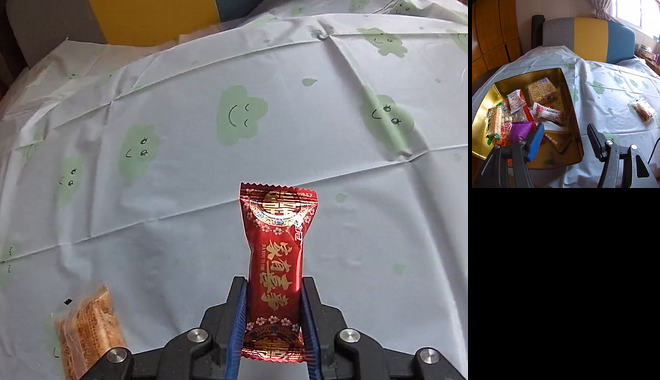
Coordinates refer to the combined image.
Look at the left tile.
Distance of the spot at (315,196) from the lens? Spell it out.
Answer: five inches
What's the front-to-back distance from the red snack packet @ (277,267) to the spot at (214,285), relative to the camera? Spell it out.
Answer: two inches
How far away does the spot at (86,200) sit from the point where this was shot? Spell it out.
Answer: nine inches
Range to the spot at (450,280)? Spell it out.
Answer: five inches
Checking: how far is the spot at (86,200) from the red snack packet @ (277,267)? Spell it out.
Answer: eight inches
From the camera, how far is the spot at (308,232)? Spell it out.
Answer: six inches
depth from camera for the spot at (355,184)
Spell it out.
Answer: seven inches
